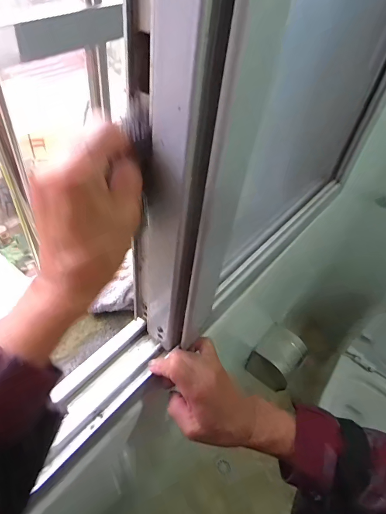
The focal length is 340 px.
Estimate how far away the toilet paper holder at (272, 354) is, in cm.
95.6
